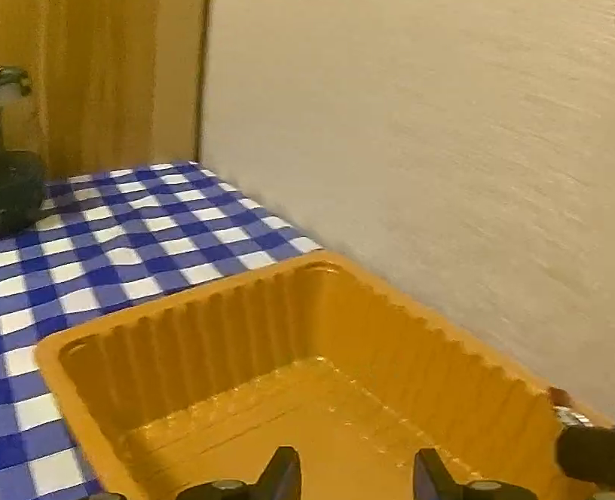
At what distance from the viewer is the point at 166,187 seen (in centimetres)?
64.9

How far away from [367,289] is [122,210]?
0.340m

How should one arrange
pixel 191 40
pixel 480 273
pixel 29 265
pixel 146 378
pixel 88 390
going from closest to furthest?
pixel 88 390 → pixel 146 378 → pixel 480 273 → pixel 29 265 → pixel 191 40

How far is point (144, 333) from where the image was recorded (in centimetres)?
30.8

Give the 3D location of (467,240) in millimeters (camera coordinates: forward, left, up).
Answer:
(397, -116, 9)

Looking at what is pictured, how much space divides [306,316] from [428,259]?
11.6 cm

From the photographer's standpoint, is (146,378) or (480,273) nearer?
(146,378)

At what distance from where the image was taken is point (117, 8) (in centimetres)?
59.9

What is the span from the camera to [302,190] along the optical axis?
561mm

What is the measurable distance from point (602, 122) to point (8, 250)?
0.509 m

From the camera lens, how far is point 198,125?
2.397 feet

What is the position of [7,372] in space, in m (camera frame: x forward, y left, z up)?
(0.346, 0.212, -0.078)

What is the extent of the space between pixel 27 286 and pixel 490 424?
1.263ft

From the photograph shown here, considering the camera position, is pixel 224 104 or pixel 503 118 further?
pixel 224 104

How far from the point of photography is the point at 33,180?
0.527m

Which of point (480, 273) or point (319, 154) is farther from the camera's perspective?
point (319, 154)

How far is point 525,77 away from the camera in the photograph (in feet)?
1.086

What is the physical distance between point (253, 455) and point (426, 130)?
10.38 inches

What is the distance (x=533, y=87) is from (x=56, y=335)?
31.8 cm

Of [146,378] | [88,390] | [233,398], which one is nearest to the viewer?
[88,390]

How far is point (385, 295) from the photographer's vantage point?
350mm

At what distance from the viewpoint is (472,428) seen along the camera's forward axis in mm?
299

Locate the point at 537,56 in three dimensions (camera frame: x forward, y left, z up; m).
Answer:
(0.320, -0.141, 0.127)
